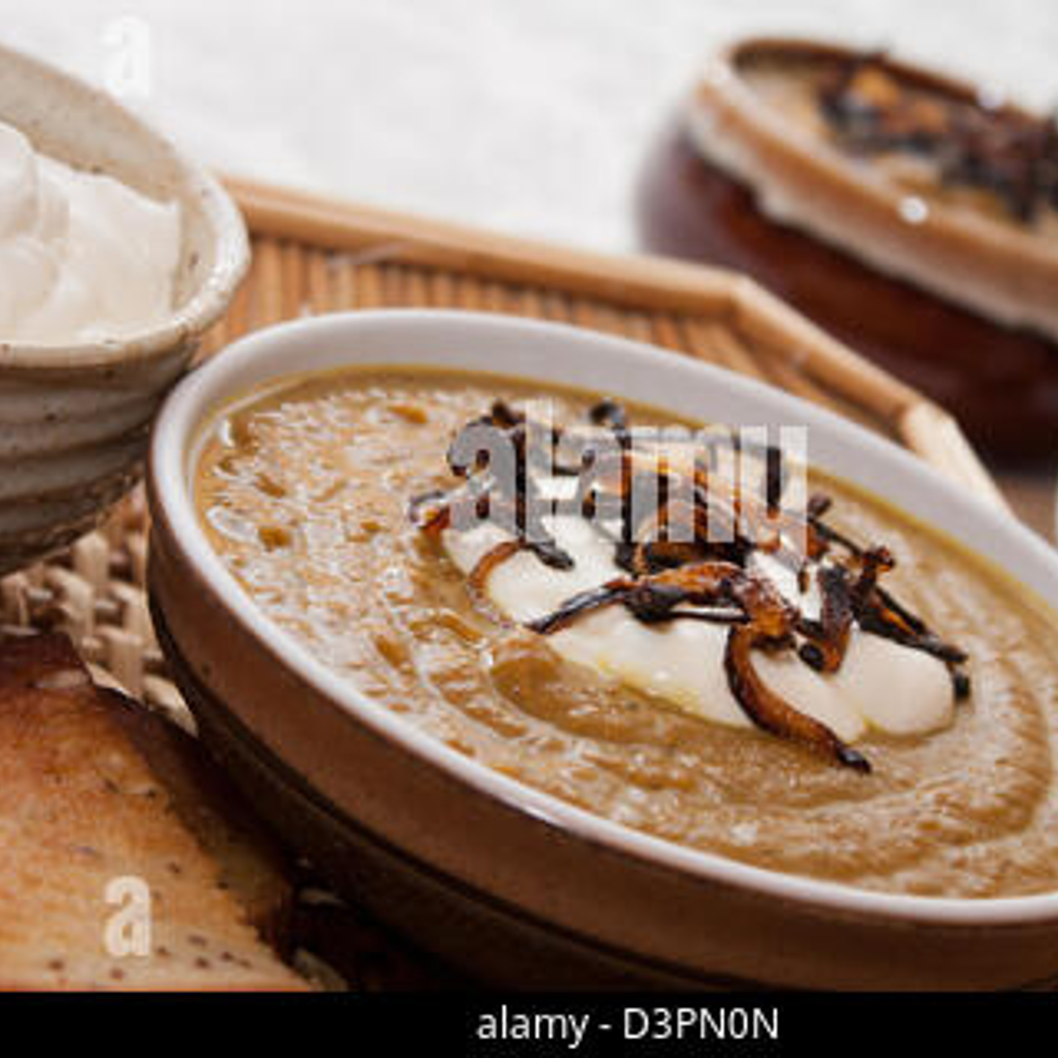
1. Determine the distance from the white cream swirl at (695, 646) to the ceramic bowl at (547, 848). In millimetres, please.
47 millimetres
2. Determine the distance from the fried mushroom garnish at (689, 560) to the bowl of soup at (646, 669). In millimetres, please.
25 millimetres
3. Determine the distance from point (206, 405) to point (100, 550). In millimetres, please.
49 millimetres
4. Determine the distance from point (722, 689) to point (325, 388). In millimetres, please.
93 millimetres
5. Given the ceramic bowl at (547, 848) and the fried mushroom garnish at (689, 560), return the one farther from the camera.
The fried mushroom garnish
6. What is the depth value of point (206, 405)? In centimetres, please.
36.4 centimetres
